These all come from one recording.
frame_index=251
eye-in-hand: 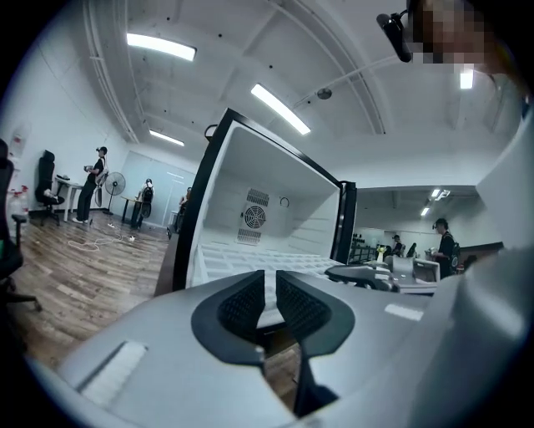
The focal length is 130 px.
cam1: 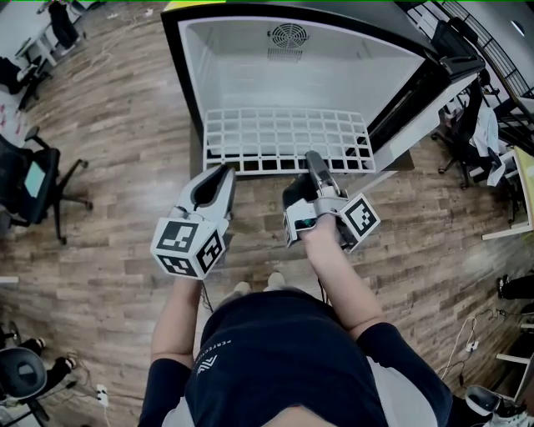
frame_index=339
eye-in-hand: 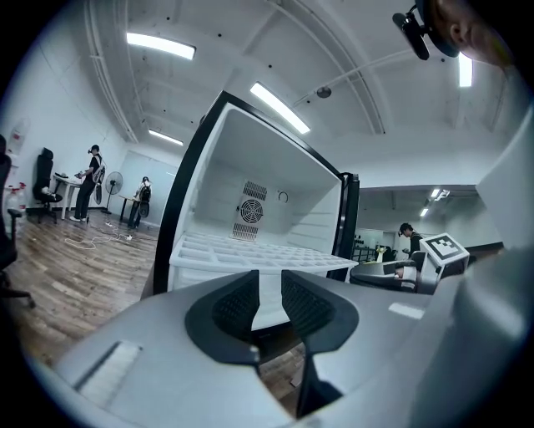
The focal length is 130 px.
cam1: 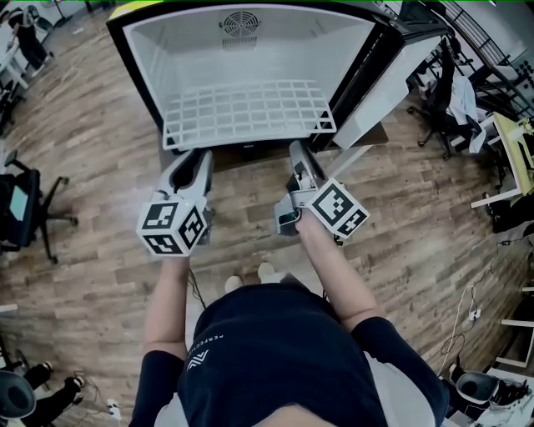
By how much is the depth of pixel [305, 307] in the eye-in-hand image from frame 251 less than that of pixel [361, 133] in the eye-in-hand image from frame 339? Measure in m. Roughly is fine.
2.12 m
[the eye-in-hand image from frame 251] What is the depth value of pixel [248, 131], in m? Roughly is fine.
0.22 m
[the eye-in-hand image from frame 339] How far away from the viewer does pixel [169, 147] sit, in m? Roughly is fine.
3.32 m
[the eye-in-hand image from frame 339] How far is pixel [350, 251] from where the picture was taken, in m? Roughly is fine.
0.31 m
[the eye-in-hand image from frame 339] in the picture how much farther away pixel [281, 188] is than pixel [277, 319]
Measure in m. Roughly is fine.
0.24 m
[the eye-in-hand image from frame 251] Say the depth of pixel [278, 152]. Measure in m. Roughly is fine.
0.26 m
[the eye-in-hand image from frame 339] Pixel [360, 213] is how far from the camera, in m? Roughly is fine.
4.66 m
